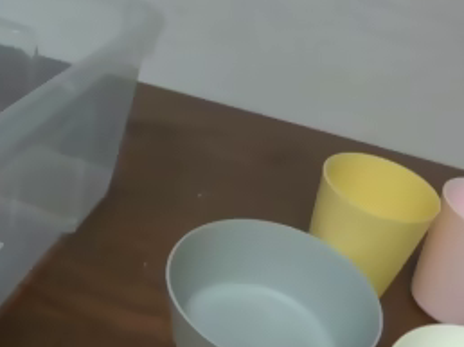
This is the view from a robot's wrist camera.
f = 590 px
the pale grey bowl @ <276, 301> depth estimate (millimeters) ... 368
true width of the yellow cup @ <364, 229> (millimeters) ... 68
